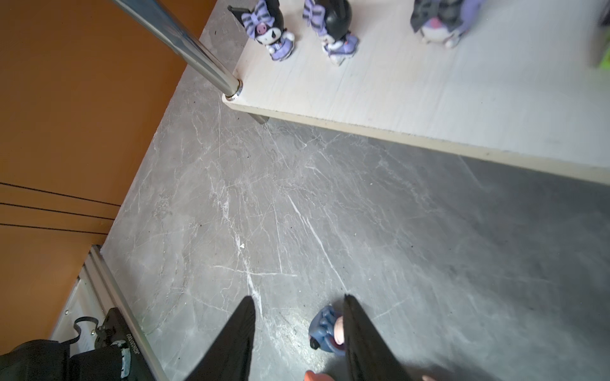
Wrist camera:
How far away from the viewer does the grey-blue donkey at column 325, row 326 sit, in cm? 18.4 centimeters
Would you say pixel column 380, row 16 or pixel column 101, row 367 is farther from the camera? Pixel column 101, row 367
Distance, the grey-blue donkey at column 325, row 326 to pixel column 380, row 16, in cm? 26.7 centimeters
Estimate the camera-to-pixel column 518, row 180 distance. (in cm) 17.0 centimeters
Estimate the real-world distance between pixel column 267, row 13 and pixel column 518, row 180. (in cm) 25.4 centimeters
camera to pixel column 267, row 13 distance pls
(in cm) 20.2 centimeters
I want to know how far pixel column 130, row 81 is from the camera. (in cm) 49.3 centimeters
